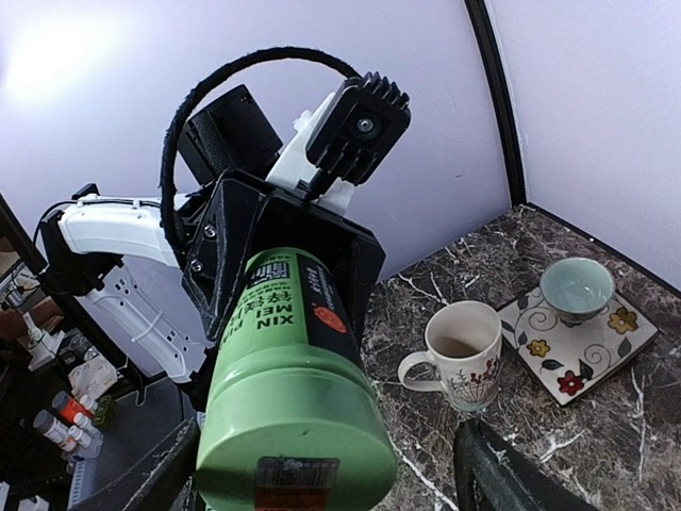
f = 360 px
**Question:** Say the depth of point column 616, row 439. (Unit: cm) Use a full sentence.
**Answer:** Along the camera's viewing axis, point column 616, row 439 is 31.6 centimeters out.

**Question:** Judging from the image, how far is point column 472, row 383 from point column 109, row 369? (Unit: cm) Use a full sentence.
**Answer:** The Euclidean distance from point column 472, row 383 to point column 109, row 369 measures 85.5 centimeters.

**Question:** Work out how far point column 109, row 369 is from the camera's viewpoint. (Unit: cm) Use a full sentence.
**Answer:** Point column 109, row 369 sits 79.4 centimeters from the camera.

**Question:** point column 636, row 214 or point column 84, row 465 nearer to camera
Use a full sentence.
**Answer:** Measured from the camera, the closer of point column 636, row 214 and point column 84, row 465 is point column 636, row 214.

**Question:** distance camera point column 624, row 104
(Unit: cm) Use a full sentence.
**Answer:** In this image, the depth of point column 624, row 104 is roughly 40.8 centimeters.

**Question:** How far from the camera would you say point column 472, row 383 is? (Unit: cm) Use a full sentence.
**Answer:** The z-distance from the camera to point column 472, row 383 is 39.8 centimeters.

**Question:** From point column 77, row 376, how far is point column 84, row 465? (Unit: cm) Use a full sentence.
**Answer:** Going straight from point column 77, row 376 to point column 84, row 465 covers 25.2 centimeters.

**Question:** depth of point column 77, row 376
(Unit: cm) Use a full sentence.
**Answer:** The distance between the camera and point column 77, row 376 comes out to 75.4 centimeters.

